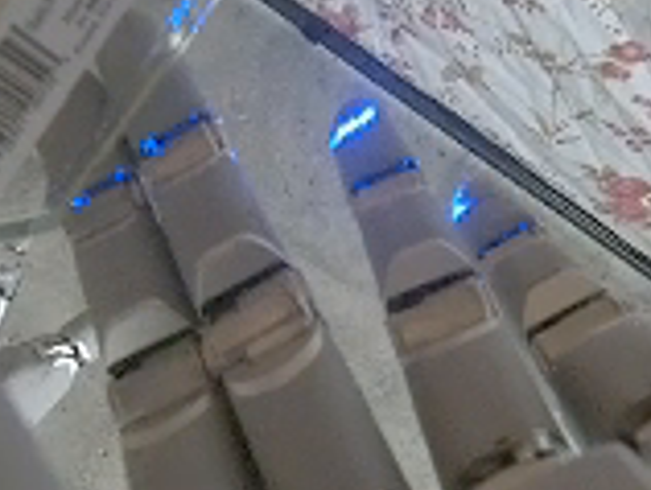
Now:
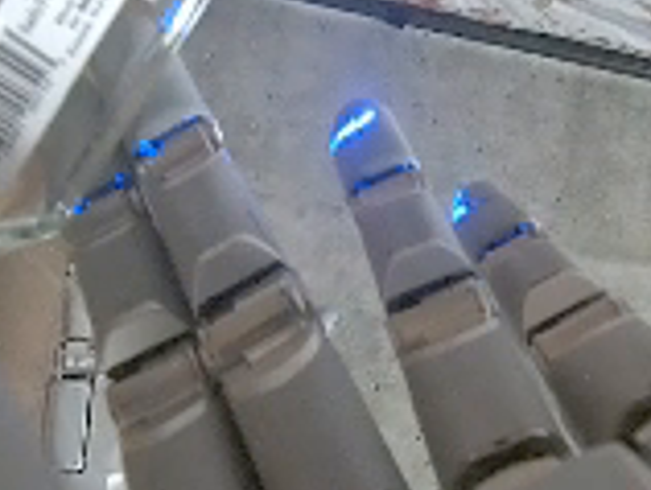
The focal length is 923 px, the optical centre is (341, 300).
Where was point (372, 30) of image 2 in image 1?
[284, 34]
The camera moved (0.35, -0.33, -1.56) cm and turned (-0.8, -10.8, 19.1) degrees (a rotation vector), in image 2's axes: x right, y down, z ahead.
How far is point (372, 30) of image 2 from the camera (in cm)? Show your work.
In image 1: (284, 34)
Lens distortion: small, but non-square pixels can throw off triangulation
Estimated depth ≈ 104.6 cm
